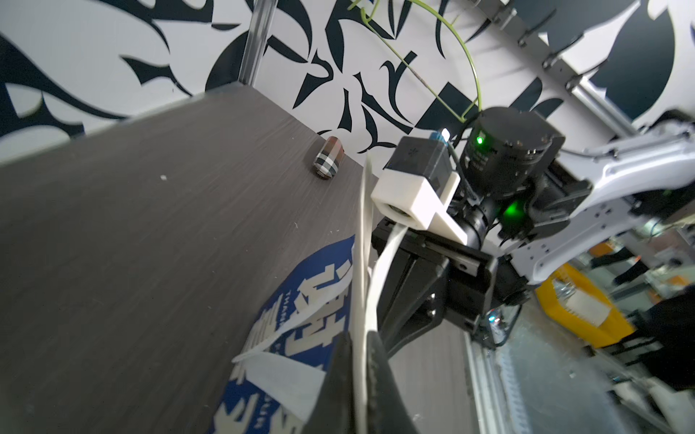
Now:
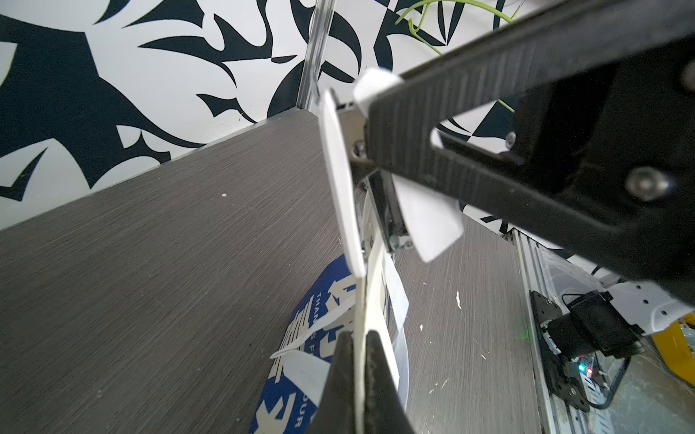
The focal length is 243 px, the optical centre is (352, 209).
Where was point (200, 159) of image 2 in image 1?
[125, 134]
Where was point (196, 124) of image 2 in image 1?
[118, 91]
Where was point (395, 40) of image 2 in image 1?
[347, 26]
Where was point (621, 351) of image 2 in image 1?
[515, 300]
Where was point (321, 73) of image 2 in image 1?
[268, 47]
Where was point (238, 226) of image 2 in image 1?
[185, 212]
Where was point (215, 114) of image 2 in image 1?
[143, 82]
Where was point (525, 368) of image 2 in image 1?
[453, 323]
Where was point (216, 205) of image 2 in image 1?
[155, 189]
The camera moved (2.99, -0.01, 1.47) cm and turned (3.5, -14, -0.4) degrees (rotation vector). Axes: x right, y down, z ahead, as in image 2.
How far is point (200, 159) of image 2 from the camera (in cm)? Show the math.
Same point in image 1: (125, 134)
Lens distortion: small
Corrected for the turn = (125, 134) rotated by (-3.5, 14, 0.4) degrees = (220, 160)
Disparity in x = 220 − 200 = 20 px
Pixels from centre = 220 − 352 = -132 px
Depth = (focal length × move right − pixels from centre × move ahead) ÷ disparity = (243 × 2.99 − (-132) × 1.47) ÷ 20 = (726.57 − (-194.04)) ÷ 20 = 920.61 ÷ 20 = 46.0 cm
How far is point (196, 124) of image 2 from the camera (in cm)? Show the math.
Same point in image 1: (118, 91)
Lens distortion: small, but non-square pixels can throw off triangulation
Depth ≈ 45.5 cm
